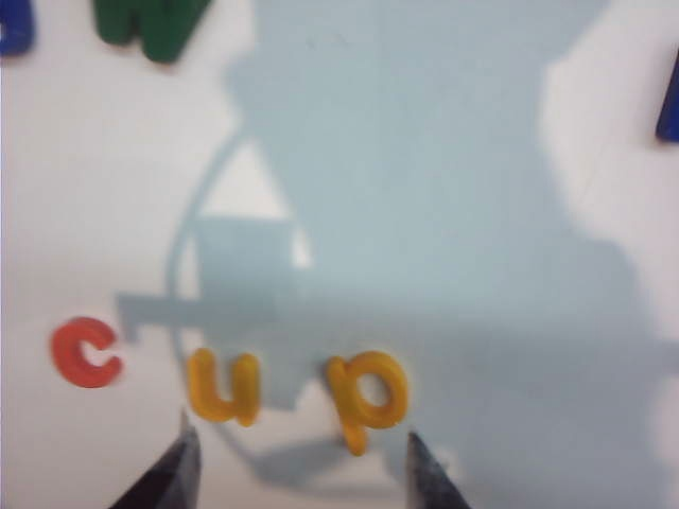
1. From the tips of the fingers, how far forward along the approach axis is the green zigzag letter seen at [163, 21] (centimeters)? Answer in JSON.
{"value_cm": 7.0}
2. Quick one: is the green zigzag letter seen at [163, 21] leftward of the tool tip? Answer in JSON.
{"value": true}
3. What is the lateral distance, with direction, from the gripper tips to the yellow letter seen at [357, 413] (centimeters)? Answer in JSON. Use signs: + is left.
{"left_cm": -1.2}
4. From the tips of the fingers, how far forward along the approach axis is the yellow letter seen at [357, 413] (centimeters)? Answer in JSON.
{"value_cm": 3.9}
